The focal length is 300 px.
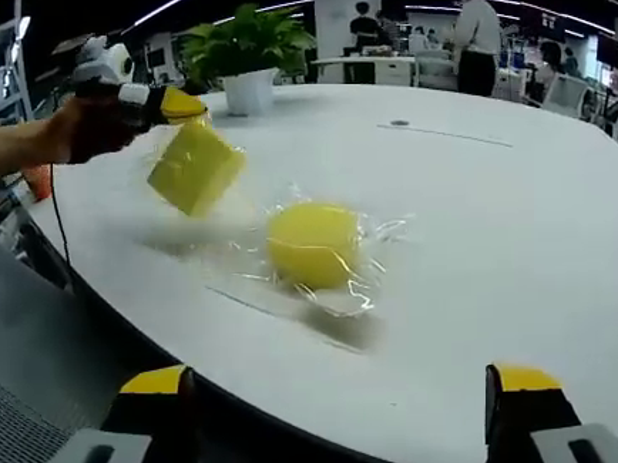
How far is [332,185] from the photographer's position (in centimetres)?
38.2

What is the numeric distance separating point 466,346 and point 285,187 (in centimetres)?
29.4

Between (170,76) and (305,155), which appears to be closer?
(305,155)

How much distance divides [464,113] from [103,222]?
82.9 cm

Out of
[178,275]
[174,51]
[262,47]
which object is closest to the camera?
[178,275]

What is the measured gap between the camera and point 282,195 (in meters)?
0.38

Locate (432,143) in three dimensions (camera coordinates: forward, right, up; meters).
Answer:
(0.482, 0.214, 0.158)

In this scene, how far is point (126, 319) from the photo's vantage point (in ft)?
0.76

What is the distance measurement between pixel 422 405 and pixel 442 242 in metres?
0.16

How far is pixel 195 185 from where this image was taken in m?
0.28

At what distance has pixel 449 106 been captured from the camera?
2.382 feet

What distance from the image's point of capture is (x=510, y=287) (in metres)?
0.21

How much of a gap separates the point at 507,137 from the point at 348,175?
388 mm

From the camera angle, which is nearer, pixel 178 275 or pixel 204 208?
pixel 178 275

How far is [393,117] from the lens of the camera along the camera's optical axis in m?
0.64

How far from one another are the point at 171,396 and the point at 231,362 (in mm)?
117

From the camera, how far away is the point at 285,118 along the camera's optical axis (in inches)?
27.70

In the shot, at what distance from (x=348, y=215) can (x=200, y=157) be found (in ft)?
0.52

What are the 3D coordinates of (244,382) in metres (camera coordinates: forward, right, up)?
(0.177, -0.045, -0.099)

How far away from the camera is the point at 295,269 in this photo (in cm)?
23.5

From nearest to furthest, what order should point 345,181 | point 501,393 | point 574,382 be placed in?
1. point 501,393
2. point 574,382
3. point 345,181

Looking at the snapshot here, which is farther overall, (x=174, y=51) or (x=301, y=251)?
(x=174, y=51)

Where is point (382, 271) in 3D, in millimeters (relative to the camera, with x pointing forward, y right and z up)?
(246, 61, -34)
